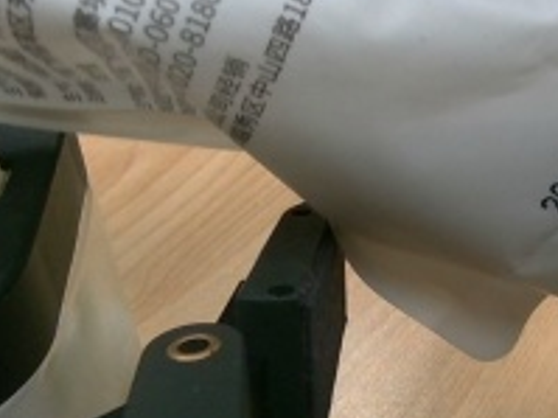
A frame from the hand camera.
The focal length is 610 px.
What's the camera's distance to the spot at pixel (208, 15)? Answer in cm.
6.5

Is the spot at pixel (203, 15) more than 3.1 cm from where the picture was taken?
yes

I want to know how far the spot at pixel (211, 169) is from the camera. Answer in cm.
25.4

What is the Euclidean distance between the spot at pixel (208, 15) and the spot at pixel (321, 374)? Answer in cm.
4.5

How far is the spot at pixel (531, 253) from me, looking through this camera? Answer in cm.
7.1

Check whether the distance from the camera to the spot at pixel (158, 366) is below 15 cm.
yes

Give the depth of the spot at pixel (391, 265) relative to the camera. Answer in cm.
8.4

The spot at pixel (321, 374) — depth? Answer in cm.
7.9

